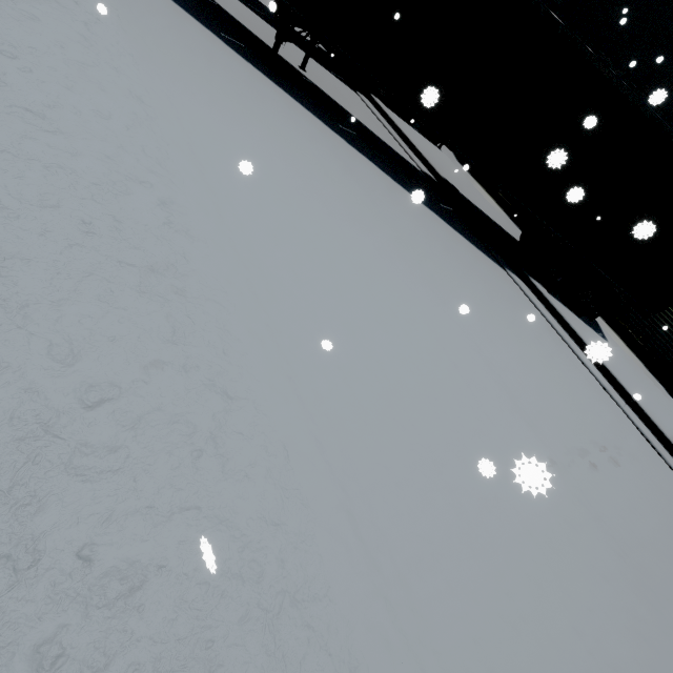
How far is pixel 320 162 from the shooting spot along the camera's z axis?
6.93m

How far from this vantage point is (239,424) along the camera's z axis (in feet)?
8.70

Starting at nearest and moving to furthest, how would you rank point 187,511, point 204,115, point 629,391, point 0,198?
point 187,511, point 0,198, point 204,115, point 629,391

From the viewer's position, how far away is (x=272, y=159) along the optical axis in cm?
586

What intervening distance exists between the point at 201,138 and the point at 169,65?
2.21 meters

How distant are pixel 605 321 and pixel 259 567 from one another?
51.4 feet

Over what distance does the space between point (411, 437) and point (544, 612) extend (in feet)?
6.52

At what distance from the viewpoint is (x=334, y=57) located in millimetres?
14242

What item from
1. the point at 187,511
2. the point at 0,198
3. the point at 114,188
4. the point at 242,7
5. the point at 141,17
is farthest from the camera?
the point at 242,7

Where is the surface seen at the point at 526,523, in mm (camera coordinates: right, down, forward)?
(2155, 2119, 3820)

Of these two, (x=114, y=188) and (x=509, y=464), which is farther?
(x=509, y=464)

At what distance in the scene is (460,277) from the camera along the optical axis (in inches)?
287

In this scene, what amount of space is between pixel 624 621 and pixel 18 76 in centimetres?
886

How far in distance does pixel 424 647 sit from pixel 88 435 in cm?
277

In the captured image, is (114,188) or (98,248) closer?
(98,248)

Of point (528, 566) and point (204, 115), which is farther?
point (204, 115)

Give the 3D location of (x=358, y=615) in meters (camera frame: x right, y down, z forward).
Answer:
(0.15, 1.97, 2.38)

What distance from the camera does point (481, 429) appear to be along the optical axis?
4430 mm

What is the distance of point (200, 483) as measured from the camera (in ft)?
7.32

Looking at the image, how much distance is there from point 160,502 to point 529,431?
16.3 ft

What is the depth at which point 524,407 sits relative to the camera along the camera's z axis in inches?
212

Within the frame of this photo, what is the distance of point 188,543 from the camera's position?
6.60 ft

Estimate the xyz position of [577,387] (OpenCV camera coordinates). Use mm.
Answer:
(5116, 1081, 7133)
